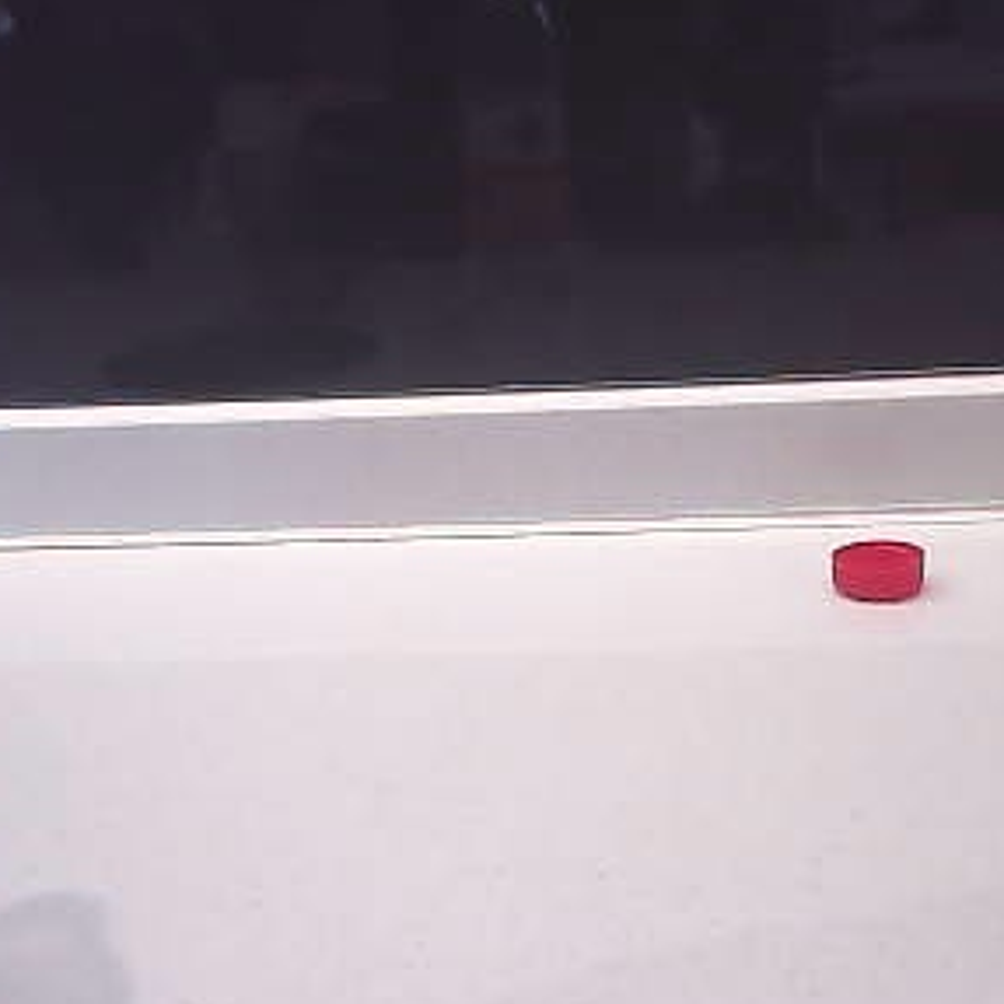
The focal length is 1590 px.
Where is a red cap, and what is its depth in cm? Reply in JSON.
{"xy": [876, 568], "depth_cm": 57.3}
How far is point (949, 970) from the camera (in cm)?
34.9
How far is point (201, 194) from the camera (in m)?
0.633
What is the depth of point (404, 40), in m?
0.607
